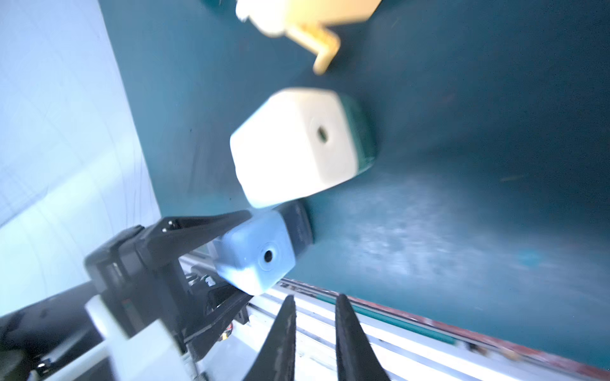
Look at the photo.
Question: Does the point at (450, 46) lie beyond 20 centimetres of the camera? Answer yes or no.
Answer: no

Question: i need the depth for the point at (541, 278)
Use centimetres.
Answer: 11.7 centimetres

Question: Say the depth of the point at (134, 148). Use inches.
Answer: 23.2 inches

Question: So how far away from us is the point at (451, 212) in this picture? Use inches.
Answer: 5.4 inches

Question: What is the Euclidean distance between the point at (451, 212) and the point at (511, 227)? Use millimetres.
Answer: 29 millimetres

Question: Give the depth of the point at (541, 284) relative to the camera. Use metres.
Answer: 0.117 metres

